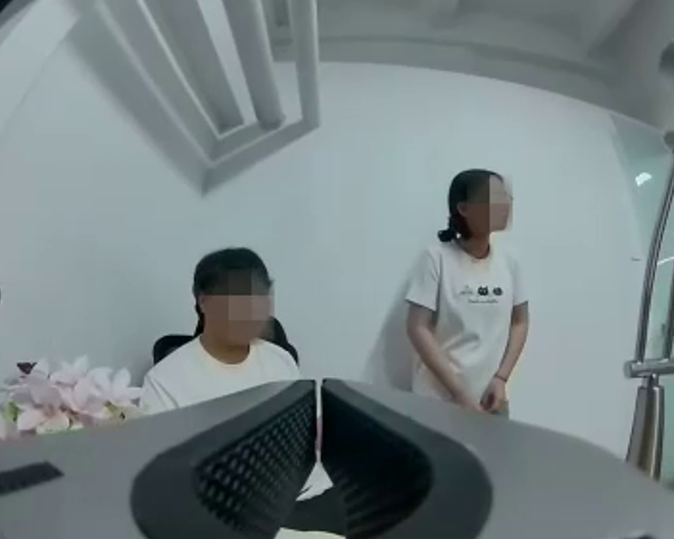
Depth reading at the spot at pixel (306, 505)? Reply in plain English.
Judging by eye, the spot at pixel (306, 505) is 590 millimeters from the camera.
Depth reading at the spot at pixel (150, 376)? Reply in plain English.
Judging by eye, the spot at pixel (150, 376) is 606 millimeters from the camera.
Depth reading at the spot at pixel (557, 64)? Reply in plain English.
Judging by eye, the spot at pixel (557, 64) is 1688 millimeters from the camera.
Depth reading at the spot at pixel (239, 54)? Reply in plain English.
Judging by eye, the spot at pixel (239, 54) is 913 millimeters from the camera.
